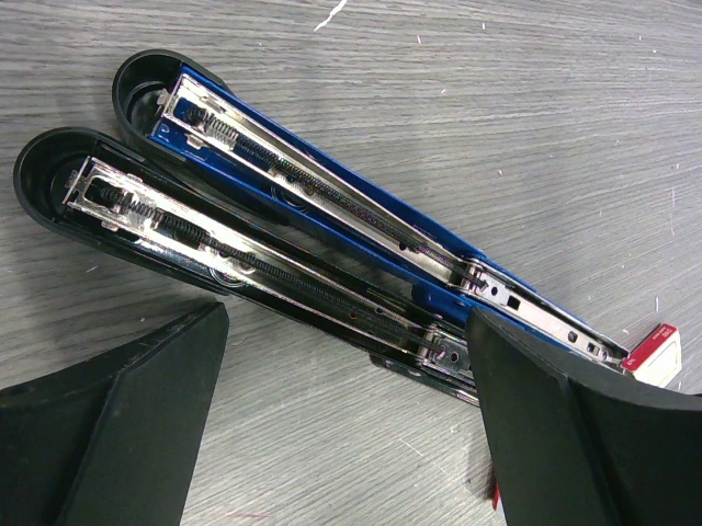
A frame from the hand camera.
Work out how far the spot at (256,72) is from the camera's viewpoint.
Answer: 0.150 metres.
Check which of the spot at (631,503) and the spot at (661,151) is farther from the camera.
Answer: The spot at (661,151).
What's the camera depth reading for the spot at (349,311)?
Answer: 0.154 metres.
At what distance from the camera does the spot at (116,180) appear?
Answer: 0.108 metres.
What's the camera-distance offset of the spot at (349,100) beyond the spot at (182,232)?
Answer: 0.052 metres.
How far is it from the spot at (256,72) over to the spot at (661,151)?
Answer: 0.310 metres.
